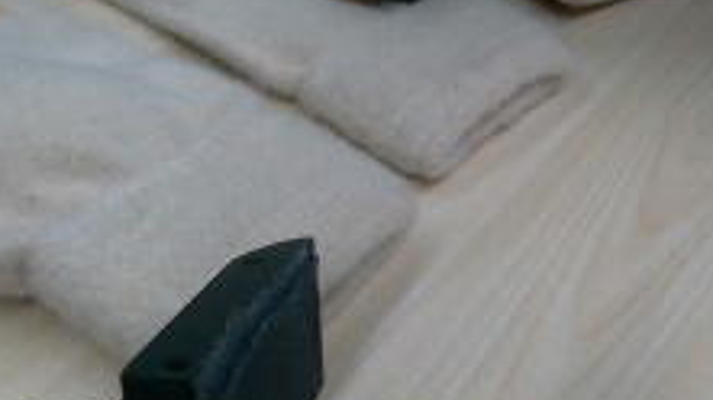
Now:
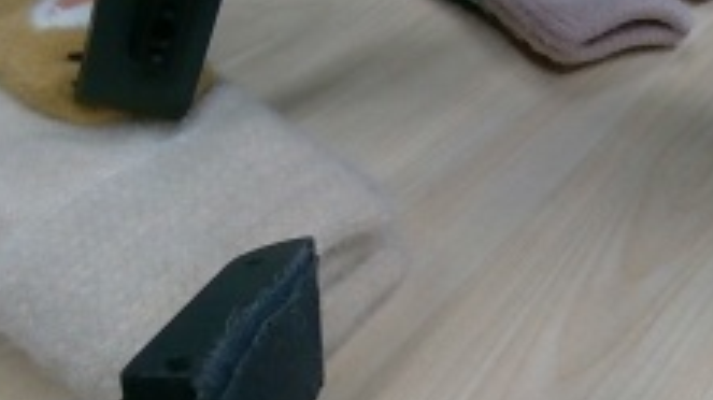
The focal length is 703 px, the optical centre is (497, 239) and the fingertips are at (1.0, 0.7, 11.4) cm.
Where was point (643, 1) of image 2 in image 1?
out of view
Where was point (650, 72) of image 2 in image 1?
[665, 13]
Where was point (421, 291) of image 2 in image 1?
[428, 248]
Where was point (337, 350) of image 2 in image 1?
[340, 310]
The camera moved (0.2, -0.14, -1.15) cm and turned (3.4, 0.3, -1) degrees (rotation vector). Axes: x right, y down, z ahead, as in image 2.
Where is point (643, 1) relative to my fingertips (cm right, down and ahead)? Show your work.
Same point in image 1: out of view, so can't triangulate
Depth ≈ 28.7 cm
Right of the camera = (x - centre x) × depth / focal length = (643 - 497) × 28.7 / 703 = 6.0 cm
Down from the camera = (y - centre y) × depth / focal length = (1 - 239) × 28.7 / 703 = -9.7 cm
Offset = (right, down, depth) - fingertips = (6.0, -9.7, 28.7) - (1.0, 0.7, 11.4) = (5.0, -10.4, 17.3) cm
If I closed now, would that point be between the fingertips? no
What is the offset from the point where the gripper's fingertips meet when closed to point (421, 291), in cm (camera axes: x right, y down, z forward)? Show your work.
Same point in image 1: (428, 248)
Lens distortion: small
With the camera's turn undone = (428, 248) rotated by (-3.4, -0.3, 1) degrees = (424, 289)
Shift in x = 424 - 421 = 3 px, too small to triangulate
Depth ≈ 19.4 cm
Right of the camera = (x - centre x) × depth / focal length = (421 - 497) × 19.4 / 703 = -2.1 cm
Down from the camera = (y - centre y) × depth / focal length = (291 - 239) × 19.4 / 703 = 1.4 cm
Offset = (right, down, depth) - fingertips = (-2.1, 1.4, 19.4) - (1.0, 0.7, 11.4) = (-3.1, 0.7, 8.0) cm
If I closed now, would that point be between the fingertips? no
